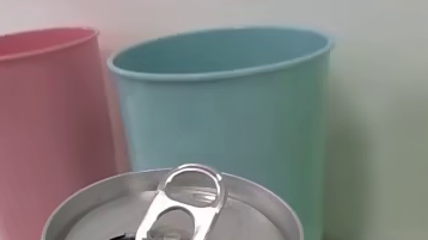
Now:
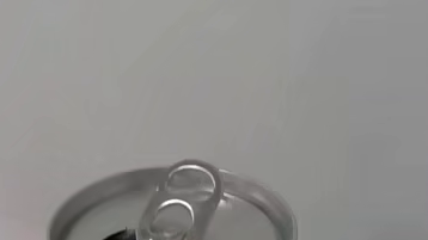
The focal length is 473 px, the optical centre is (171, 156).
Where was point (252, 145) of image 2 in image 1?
out of view
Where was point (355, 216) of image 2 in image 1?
out of view
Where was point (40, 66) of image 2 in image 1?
out of view
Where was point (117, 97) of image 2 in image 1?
out of view
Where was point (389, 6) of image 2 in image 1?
out of view
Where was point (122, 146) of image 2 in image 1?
out of view
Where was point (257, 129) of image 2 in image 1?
out of view
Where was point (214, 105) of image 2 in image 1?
out of view
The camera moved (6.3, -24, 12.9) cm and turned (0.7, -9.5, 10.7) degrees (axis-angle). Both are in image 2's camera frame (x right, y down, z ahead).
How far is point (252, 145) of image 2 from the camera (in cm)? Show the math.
Match in image 1: out of view, so can't triangulate
Estimated depth: about 23.3 cm
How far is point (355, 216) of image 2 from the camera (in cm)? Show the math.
Match in image 1: out of view, so can't triangulate
Estimated depth: about 21.7 cm
